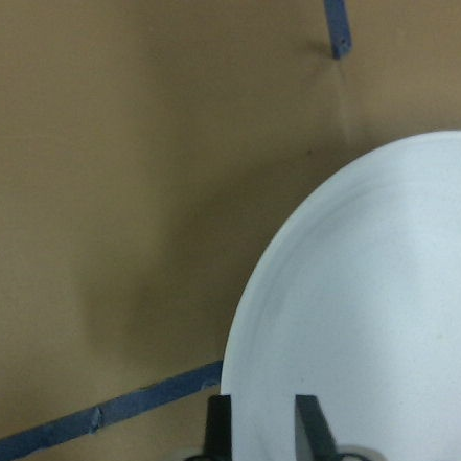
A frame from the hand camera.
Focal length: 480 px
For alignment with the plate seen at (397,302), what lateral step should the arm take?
right: 0.065 meters
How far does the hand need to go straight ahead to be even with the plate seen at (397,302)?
0.063 meters
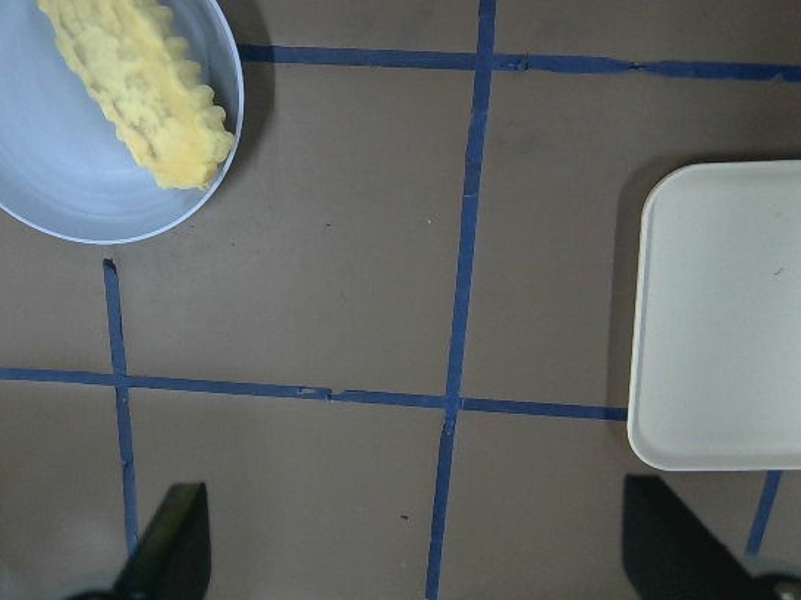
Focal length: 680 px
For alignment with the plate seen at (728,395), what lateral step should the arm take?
right: 0.242 meters
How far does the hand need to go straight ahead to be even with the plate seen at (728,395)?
0.306 meters
